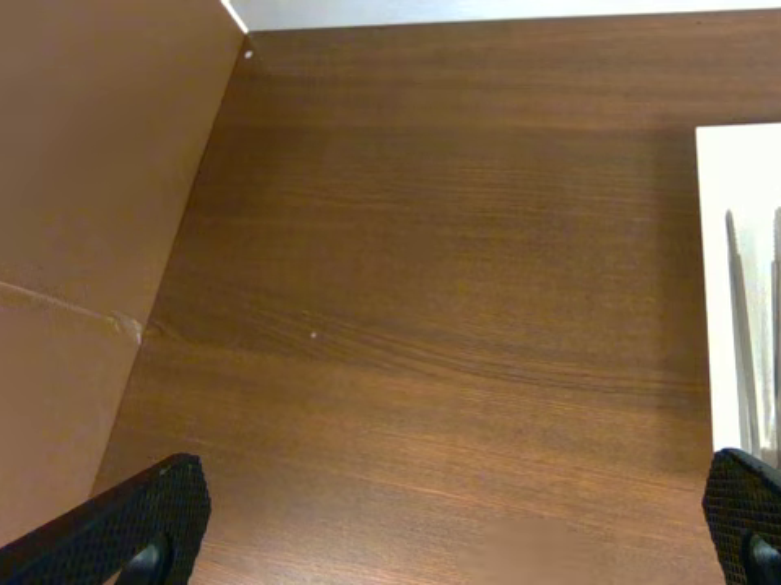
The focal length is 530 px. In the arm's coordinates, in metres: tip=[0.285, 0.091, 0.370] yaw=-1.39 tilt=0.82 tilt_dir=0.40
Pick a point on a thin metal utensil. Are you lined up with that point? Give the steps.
Thin metal utensil: at (739, 298)
Going straight down, the gripper lands at: (560, 481)
Offset right in the image ≈ 0.160 m
Offset up in the image ≈ 0.150 m
Image right, in the arm's axes = (cos(yaw), sin(yaw)) = (cos(-1.39), sin(-1.39)) = (0.180, -0.984)
Image up, in the arm's axes = (-sin(yaw), cos(yaw)) = (0.984, 0.180)
Move = offset right × image right + offset up × image up = 0.160 × (0.180, -0.984) + 0.150 × (0.984, 0.180) = (0.176, -0.130) m
Goal = tip + move = (0.285, 0.091) + (0.176, -0.130) = (0.461, -0.039) m
Distance to move = √(0.176² + (-0.130)²) = 0.219 m
Lined up (within 0.02 m)? 0.219 ≥ 0.02, so no
